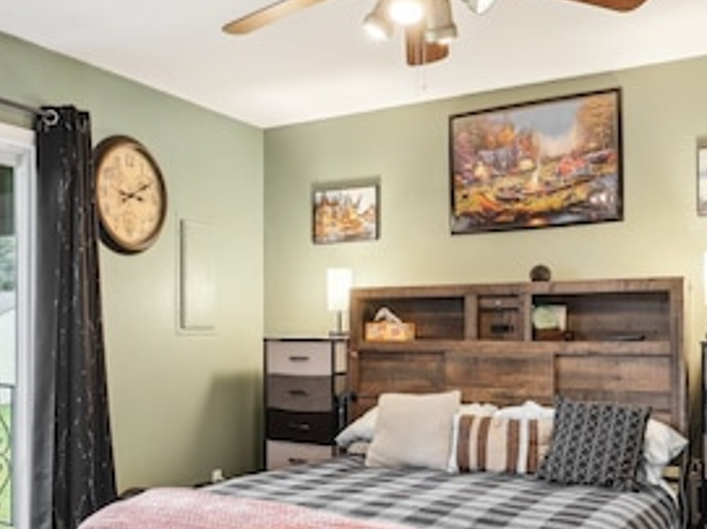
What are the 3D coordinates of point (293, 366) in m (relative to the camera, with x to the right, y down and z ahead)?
(-0.35, 0.59, 4.70)

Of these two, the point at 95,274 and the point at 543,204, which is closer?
the point at 95,274

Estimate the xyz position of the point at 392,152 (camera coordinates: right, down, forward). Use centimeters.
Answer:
(21, -65, 506)

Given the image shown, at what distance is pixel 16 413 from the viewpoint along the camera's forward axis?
3674 millimetres

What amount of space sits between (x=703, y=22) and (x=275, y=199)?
2561 mm

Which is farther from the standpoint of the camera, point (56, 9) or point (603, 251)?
point (603, 251)

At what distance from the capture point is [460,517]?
9.50ft

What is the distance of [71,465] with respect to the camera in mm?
3544

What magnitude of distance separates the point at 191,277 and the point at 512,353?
5.89ft

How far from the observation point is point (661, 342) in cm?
411

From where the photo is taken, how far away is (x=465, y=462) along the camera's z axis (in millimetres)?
3825

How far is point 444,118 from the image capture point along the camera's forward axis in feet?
16.2

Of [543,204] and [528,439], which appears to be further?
[543,204]

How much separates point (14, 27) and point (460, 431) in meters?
2.70

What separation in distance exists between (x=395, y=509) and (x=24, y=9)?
2484 millimetres

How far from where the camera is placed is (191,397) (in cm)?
463

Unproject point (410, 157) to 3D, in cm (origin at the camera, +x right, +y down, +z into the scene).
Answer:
(31, -61, 501)

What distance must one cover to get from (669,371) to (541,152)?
4.32 ft

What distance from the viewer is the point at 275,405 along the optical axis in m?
4.73

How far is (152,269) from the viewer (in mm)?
4398

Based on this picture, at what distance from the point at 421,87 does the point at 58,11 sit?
6.73 feet
